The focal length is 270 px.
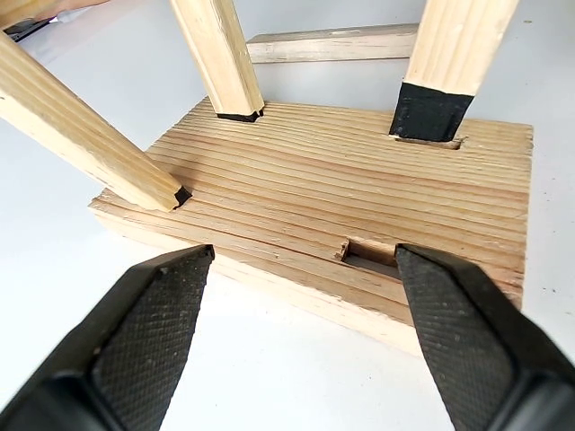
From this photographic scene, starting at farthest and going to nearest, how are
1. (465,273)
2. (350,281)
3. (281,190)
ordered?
(281,190) > (350,281) > (465,273)

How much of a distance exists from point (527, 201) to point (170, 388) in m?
0.16

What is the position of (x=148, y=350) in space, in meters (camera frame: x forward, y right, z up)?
(0.061, -0.033, -0.026)

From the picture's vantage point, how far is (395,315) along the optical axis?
0.11 m

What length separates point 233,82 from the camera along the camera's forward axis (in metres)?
0.19

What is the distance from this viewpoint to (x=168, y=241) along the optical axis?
158 mm

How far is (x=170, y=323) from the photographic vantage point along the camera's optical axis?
70 mm

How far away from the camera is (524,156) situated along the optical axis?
142 mm

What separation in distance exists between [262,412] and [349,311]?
5.6 centimetres

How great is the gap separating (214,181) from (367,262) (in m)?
0.11

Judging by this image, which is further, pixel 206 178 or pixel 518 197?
pixel 206 178

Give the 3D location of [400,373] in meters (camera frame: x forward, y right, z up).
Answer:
(0.115, 0.044, -0.059)

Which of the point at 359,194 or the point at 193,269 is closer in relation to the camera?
the point at 193,269

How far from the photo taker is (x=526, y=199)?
12.6 centimetres

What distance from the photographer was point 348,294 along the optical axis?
0.12 metres

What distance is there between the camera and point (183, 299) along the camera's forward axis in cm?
7.8

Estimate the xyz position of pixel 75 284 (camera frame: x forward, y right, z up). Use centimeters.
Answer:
(17.9, -14.5, -3.4)

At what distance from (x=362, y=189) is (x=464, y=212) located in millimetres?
49

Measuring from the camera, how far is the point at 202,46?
0.18 meters

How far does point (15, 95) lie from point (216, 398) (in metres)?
0.15

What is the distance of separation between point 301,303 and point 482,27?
15.3 cm

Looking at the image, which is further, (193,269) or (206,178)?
(206,178)

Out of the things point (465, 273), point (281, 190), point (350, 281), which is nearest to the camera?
point (465, 273)
